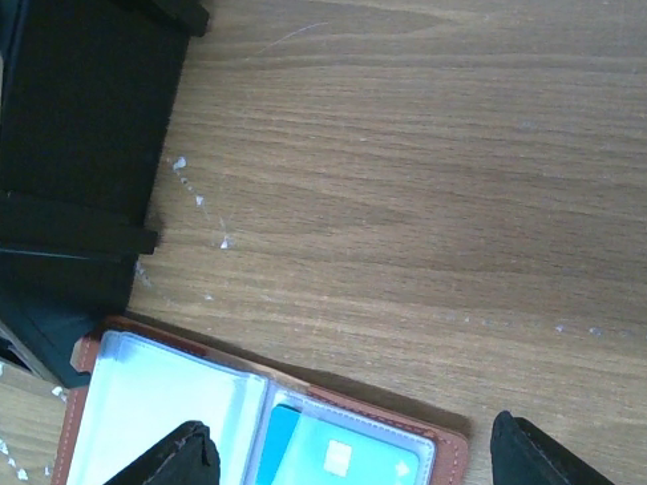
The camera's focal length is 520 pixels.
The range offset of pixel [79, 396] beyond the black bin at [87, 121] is 1.8 inches.
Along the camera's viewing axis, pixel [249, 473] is 7.1 inches out.
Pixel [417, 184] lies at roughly 7.1 inches from the camera.
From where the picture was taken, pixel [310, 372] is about 7.4 inches away.
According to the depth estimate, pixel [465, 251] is 6.8 inches from the camera.
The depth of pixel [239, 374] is 7.5 inches.
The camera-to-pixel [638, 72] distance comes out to 6.3 inches.
